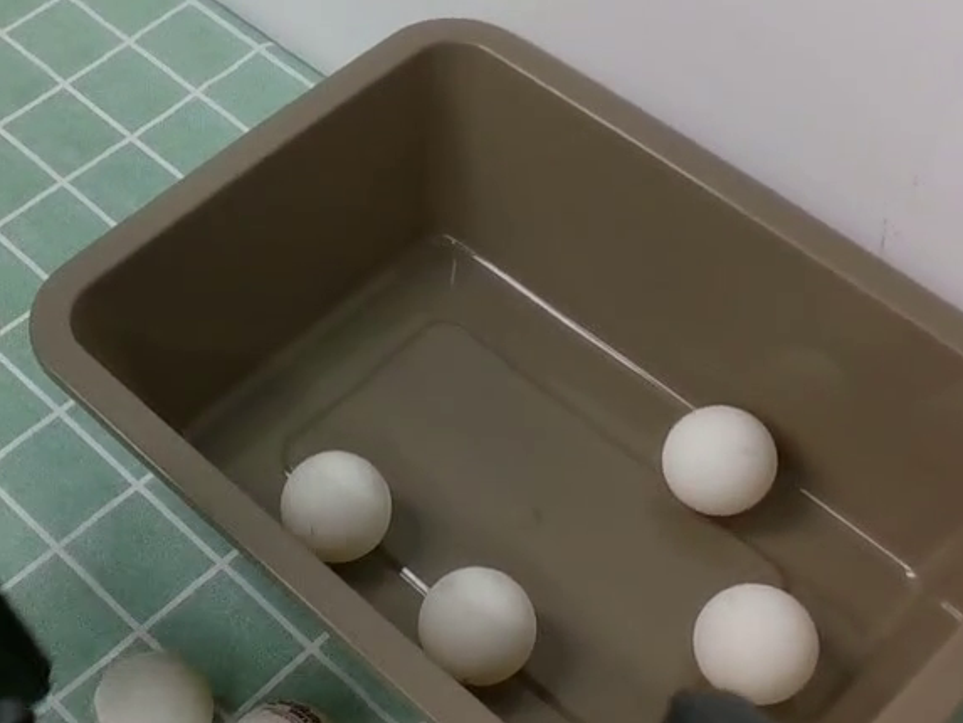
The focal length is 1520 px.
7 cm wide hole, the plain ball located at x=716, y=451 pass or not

Yes.

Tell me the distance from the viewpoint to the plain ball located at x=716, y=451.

Its depth is about 545 mm.

